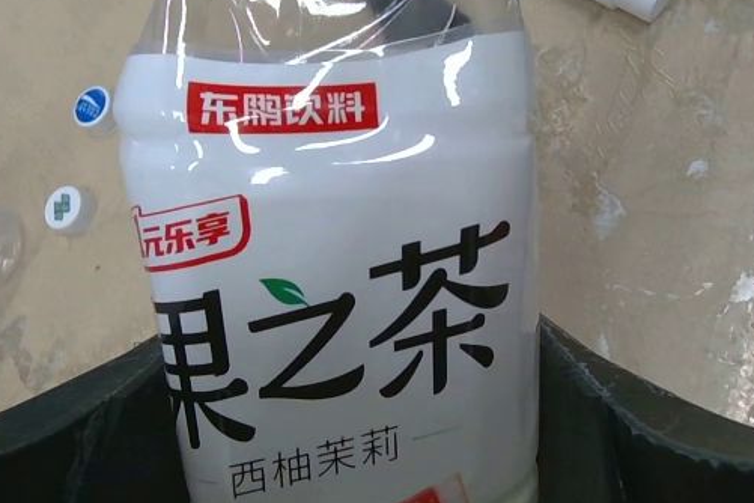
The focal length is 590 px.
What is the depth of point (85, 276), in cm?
36.5
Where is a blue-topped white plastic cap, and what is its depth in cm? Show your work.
Pixel: (92, 109)
Edge pixels: (89, 89), (98, 134)
Apparent span = sqrt((98 - 89)^2 + (134 - 89)^2) = 46 px
Physical span ≈ 3.1 cm
Distance from the camera = focal length * physical span / apparent span = 590 * 3.1 / 46 = 39.8 cm
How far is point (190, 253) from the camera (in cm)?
8.6
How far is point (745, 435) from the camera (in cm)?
7.3
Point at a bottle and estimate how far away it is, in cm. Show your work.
Pixel: (322, 109)
Edge pixels: (136, 223), (532, 215)
Apparent span = sqrt((532 - 136)^2 + (223 - 215)^2) = 396 px
Physical span ≈ 6.1 cm
Distance from the camera = focal length * physical span / apparent span = 590 * 6.1 / 396 = 9.1 cm
